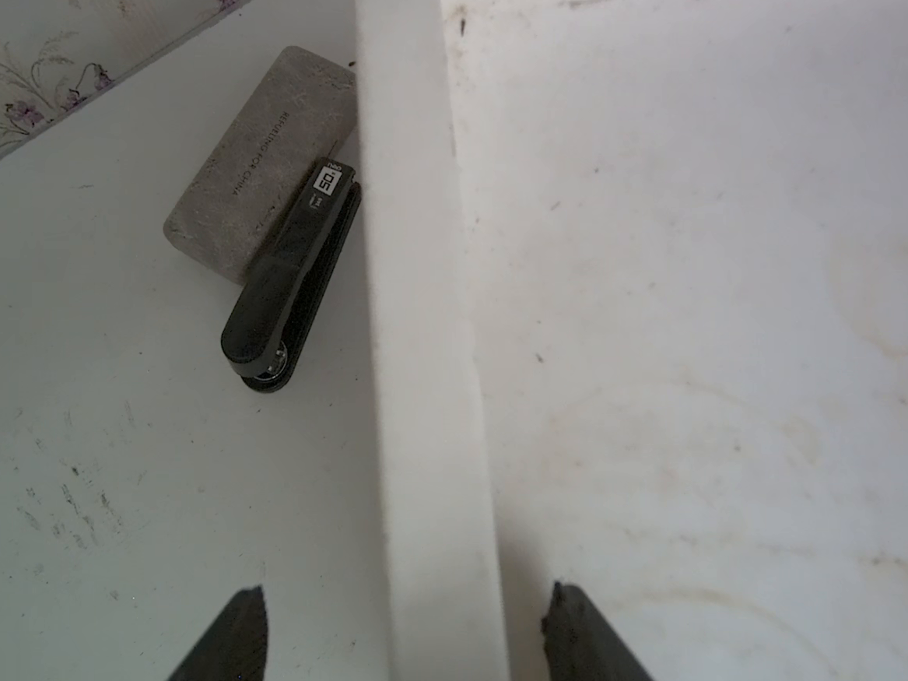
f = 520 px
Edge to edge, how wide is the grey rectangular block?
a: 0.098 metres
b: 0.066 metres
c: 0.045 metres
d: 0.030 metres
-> b
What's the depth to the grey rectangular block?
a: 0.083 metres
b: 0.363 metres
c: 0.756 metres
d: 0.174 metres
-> b
